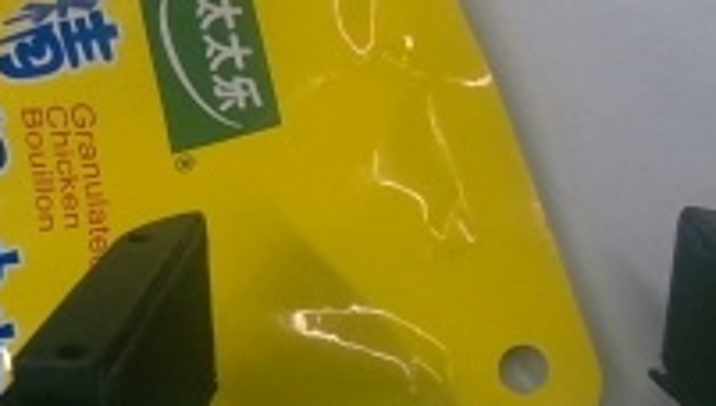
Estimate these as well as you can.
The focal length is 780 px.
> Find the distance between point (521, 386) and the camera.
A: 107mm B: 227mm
A
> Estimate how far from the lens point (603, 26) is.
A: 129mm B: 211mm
A
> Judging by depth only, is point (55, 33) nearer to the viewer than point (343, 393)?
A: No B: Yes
A
